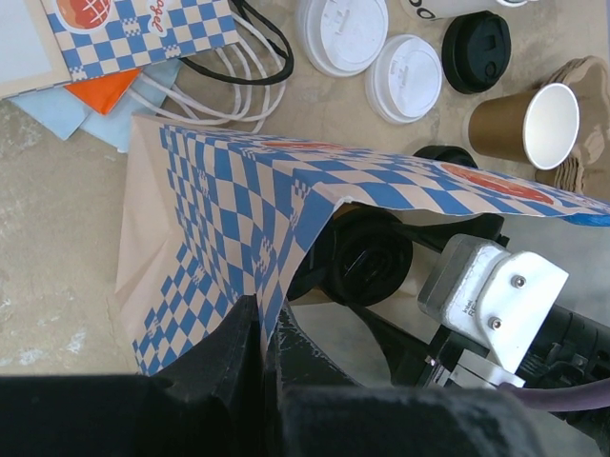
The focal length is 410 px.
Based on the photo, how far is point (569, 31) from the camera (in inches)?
22.09

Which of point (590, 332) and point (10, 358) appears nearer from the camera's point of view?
point (590, 332)

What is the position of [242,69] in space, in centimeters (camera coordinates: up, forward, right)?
(14.2, 36.2, -5.6)

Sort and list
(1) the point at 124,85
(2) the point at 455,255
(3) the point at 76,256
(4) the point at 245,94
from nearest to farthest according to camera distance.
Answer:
(2) the point at 455,255
(1) the point at 124,85
(3) the point at 76,256
(4) the point at 245,94

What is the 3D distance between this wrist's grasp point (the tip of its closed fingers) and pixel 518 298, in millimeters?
112

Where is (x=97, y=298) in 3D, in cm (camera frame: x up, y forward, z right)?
(-6.1, 34.4, -17.9)

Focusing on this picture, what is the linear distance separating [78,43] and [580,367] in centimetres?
37.3

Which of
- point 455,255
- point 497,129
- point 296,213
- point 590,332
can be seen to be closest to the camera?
point 296,213

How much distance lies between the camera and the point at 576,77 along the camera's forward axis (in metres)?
0.48

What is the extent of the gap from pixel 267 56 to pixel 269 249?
0.29 meters

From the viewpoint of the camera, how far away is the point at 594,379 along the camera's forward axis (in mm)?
218

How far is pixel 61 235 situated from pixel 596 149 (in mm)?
607

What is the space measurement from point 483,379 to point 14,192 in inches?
13.27

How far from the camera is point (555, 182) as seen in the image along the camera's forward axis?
547mm

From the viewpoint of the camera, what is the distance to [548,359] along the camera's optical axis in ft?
0.75

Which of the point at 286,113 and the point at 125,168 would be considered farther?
the point at 286,113

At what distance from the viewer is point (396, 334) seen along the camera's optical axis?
0.839ft

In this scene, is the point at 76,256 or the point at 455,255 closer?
the point at 455,255

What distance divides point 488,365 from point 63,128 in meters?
0.32

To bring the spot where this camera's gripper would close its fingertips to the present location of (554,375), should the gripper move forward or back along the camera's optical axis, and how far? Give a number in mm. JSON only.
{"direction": "forward", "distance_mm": 77}

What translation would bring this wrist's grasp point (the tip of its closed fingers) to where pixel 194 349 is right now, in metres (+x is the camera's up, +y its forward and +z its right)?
(-0.001, -0.057, -0.010)

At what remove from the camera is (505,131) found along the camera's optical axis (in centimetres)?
44.5

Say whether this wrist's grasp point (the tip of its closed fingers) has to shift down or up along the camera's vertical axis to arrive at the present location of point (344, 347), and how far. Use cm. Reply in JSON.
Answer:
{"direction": "down", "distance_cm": 6.4}

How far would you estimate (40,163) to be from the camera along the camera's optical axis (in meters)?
0.30

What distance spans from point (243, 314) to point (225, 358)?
31mm

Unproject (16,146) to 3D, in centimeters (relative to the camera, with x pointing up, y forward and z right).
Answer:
(6.2, 29.5, -21.7)

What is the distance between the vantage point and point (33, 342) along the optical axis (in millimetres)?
327
